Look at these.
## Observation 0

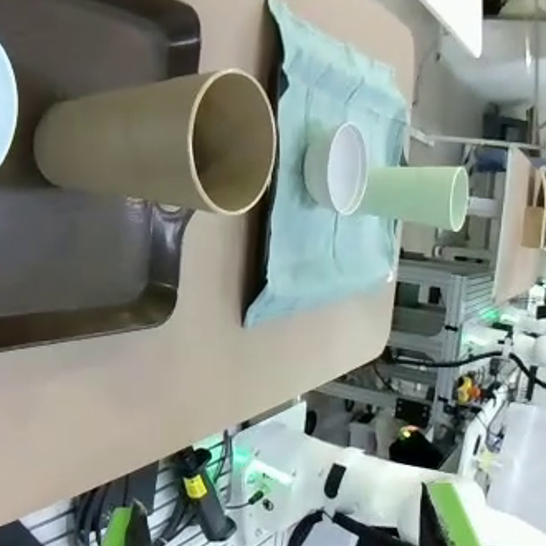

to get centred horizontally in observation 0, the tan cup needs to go right.
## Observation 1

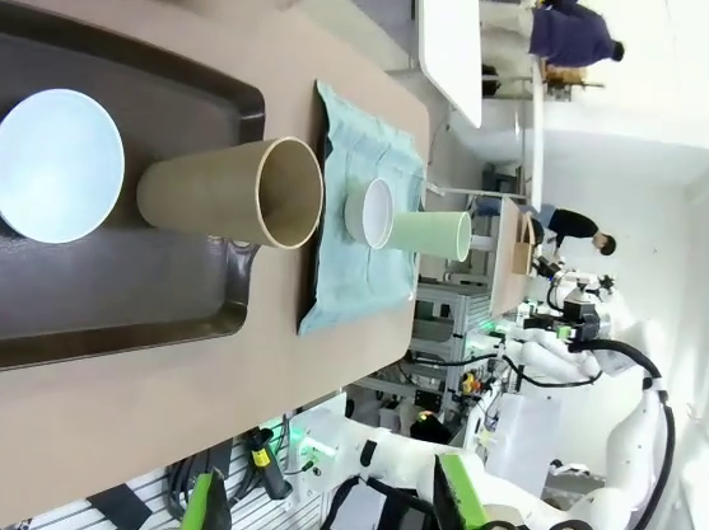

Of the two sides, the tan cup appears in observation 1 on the left.
